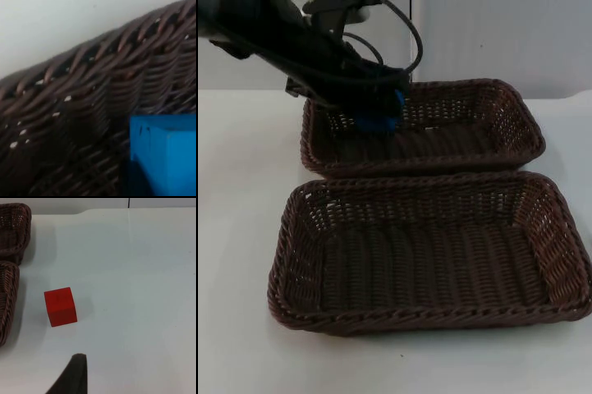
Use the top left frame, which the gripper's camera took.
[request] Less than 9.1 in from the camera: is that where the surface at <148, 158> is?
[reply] yes
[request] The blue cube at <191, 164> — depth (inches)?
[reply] 3.2
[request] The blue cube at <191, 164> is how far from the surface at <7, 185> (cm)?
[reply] 9.0
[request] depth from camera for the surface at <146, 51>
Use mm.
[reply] 142
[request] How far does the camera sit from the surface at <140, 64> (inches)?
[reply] 5.6
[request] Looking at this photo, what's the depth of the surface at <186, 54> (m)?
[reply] 0.169
